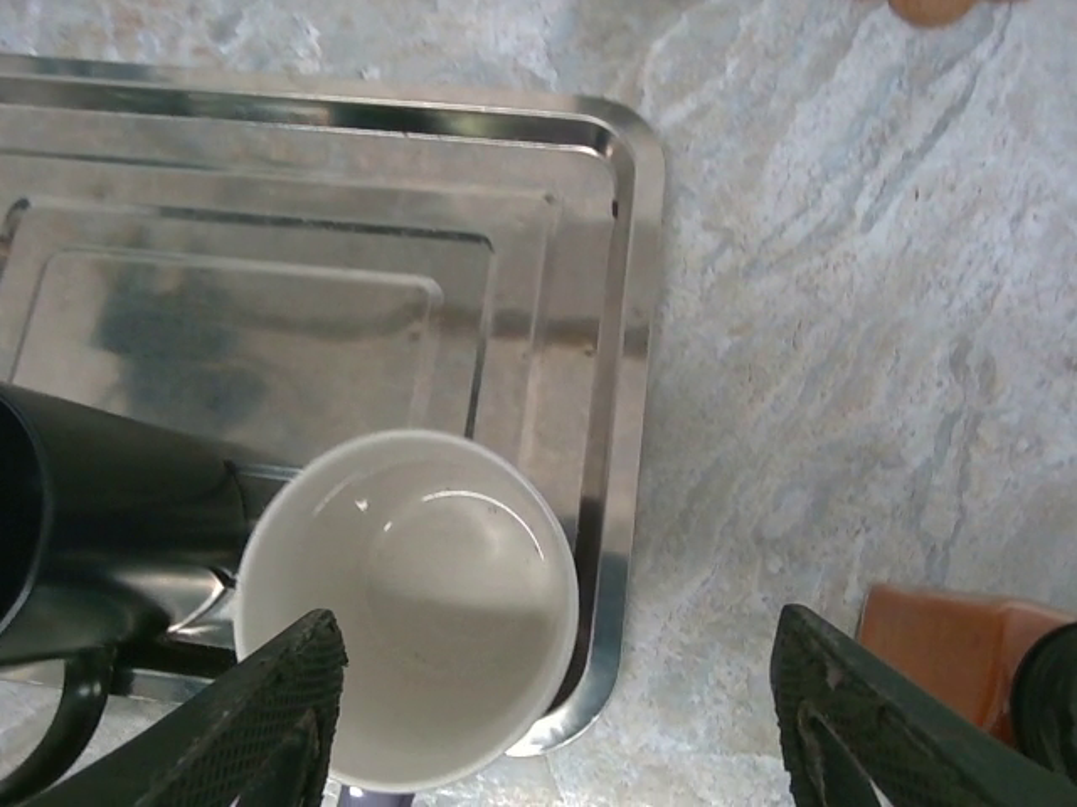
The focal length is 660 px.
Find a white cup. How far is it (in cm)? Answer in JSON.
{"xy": [406, 607], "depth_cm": 24.5}
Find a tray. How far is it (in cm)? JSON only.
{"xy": [423, 187], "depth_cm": 28.2}
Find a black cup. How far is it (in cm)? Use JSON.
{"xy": [101, 506], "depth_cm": 17.9}
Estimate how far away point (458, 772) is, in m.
0.154
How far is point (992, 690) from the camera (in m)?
0.157
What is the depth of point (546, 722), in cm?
22.8
